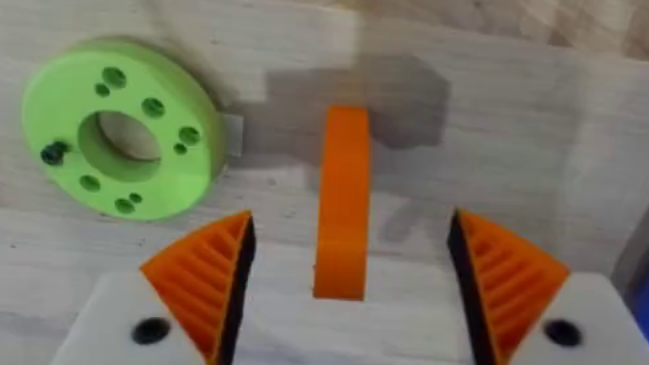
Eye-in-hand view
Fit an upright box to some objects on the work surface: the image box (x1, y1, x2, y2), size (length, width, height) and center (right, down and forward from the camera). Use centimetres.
1. orange rectangular block: [313, 107, 370, 301]; [4.0, 2.0, 8.7]; [0.9, 0.2, 20.8] cm
2. green round disc: [23, 40, 225, 220]; [8.6, 8.3, 2.5]; [-9.1, -2.3, 23.5] cm

